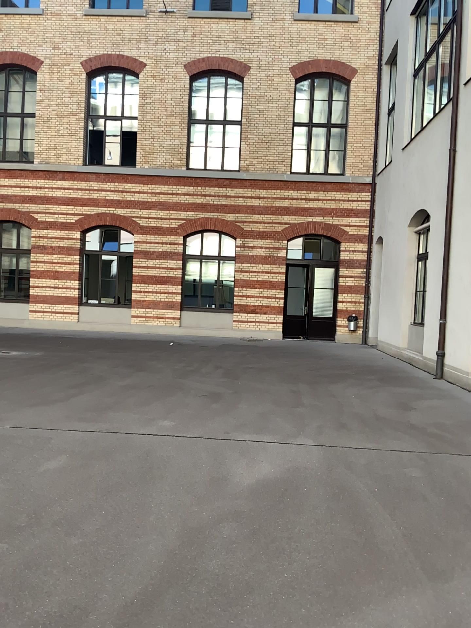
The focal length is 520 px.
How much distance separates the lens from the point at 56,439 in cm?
447

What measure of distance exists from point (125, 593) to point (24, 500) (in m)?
1.23

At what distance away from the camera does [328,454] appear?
4.50 meters

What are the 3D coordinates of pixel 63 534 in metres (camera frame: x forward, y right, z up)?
(2.89, -0.96, -1.23)

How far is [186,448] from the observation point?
443 centimetres

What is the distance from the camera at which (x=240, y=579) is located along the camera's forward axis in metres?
2.55

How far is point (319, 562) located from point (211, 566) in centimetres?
57

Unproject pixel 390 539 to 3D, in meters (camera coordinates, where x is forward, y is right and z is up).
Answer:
(3.00, 0.88, -1.31)

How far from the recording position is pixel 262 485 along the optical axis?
3715mm

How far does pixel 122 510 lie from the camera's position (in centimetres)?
322

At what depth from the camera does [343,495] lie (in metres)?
3.61

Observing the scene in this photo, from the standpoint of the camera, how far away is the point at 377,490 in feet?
12.2

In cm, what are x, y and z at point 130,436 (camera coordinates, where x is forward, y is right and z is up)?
(465, -95, -111)

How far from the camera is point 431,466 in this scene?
432 centimetres
